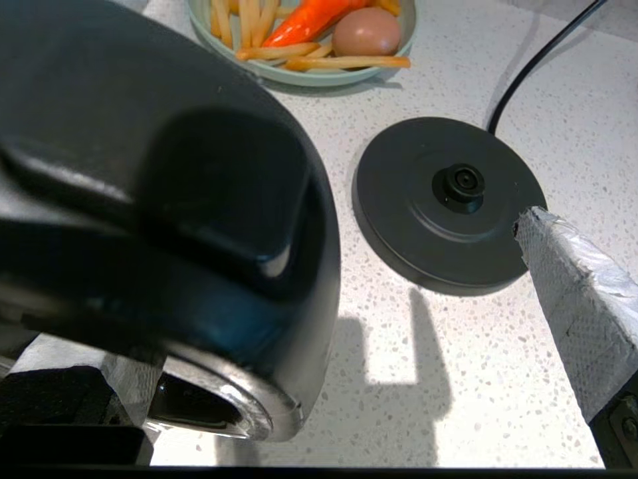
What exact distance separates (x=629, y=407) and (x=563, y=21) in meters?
0.47

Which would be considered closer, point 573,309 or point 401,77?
point 573,309

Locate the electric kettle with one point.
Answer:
(91, 166)

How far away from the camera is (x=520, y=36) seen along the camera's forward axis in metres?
0.42

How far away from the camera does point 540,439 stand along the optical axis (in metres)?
0.25

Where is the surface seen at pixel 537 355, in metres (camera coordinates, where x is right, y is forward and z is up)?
(0.139, 0.272, -0.073)

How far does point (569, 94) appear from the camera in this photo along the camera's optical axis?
39.6cm

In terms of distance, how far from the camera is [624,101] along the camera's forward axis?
40.4 centimetres

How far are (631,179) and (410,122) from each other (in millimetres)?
199

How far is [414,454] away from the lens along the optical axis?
0.768ft

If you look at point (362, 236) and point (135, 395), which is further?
point (362, 236)

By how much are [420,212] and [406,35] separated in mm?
172

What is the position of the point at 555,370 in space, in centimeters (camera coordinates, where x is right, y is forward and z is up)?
(14.9, 26.9, -8.2)

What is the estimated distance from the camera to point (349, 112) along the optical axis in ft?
1.12

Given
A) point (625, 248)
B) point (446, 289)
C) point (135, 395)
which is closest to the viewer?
point (135, 395)

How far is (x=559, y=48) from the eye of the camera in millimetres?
425

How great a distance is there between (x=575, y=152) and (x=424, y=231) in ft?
0.60

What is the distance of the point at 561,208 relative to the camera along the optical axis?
0.33 m
